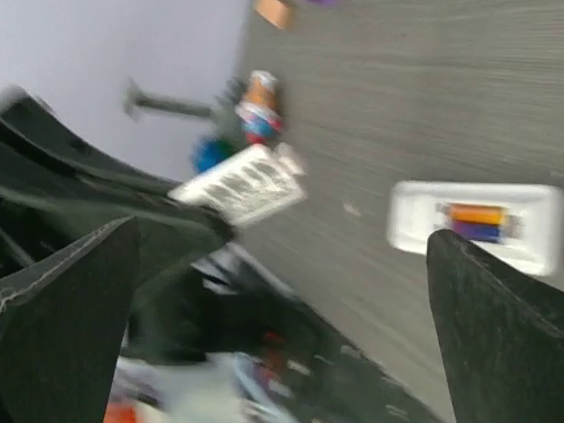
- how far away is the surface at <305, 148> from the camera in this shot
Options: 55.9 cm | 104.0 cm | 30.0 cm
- 55.9 cm
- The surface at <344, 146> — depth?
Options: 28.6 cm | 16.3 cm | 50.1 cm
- 50.1 cm
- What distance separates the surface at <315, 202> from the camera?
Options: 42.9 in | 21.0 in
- 21.0 in
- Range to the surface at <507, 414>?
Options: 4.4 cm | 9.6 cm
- 9.6 cm
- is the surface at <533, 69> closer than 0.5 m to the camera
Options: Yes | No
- Yes
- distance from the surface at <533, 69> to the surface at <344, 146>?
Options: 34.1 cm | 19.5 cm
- 19.5 cm
